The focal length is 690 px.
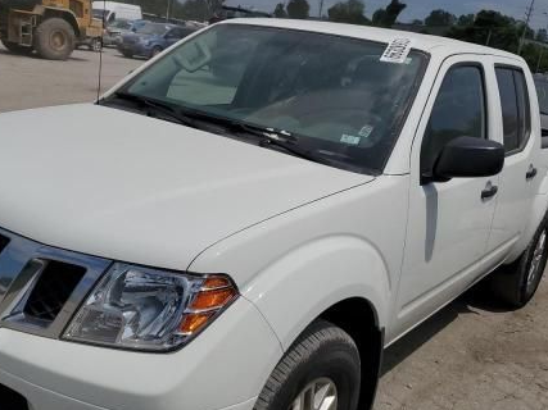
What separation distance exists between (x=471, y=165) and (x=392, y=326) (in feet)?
2.50

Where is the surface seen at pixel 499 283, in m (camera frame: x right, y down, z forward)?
(1.68, 0.59, 5.16)

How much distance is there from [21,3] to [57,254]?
22087 millimetres

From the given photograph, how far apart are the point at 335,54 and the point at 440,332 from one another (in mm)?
2267

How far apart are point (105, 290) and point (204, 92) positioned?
1.78 meters

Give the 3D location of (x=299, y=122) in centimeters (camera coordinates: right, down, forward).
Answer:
(11, -36, 305)

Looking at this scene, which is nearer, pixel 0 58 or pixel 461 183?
pixel 461 183

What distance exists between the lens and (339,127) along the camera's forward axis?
9.76 ft

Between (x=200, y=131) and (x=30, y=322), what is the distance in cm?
130

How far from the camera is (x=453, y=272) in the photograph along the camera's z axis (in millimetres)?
3538

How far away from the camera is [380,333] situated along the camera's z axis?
2753mm

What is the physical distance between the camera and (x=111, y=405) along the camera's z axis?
1782mm

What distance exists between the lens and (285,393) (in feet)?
6.99

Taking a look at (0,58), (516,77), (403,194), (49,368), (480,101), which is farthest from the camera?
(0,58)

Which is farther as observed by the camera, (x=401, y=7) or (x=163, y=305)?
(x=401, y=7)

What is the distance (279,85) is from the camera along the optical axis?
3296 mm

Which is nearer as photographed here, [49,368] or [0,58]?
[49,368]

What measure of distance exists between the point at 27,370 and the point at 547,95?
9289 millimetres

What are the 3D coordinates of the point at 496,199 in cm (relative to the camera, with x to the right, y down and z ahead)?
(121, -3, 382)

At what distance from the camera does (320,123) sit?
302 cm

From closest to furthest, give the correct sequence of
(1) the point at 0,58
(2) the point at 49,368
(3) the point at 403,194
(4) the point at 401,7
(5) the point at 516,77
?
1. (2) the point at 49,368
2. (3) the point at 403,194
3. (5) the point at 516,77
4. (4) the point at 401,7
5. (1) the point at 0,58

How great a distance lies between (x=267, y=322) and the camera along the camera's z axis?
79.1 inches
